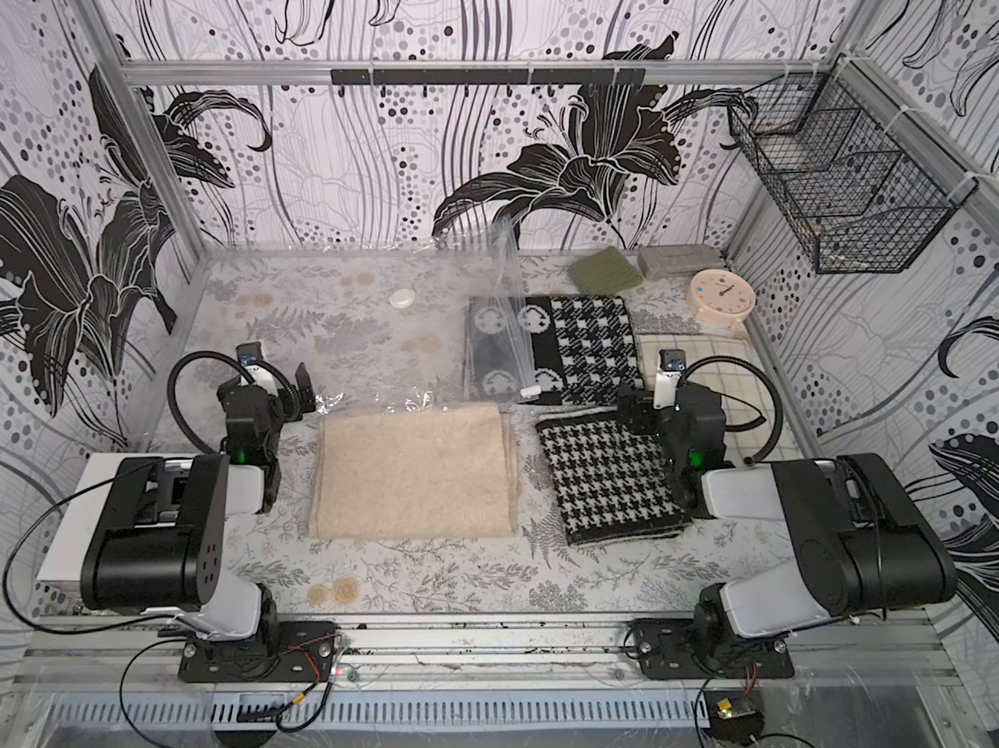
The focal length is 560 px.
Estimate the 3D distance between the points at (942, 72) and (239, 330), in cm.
119.6
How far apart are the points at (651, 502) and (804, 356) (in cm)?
46.2
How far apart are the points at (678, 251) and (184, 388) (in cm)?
103.7
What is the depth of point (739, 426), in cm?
78.0
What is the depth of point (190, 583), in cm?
44.6
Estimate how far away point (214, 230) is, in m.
1.223
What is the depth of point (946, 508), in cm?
74.9
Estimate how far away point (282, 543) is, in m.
0.852
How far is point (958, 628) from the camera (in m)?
0.727
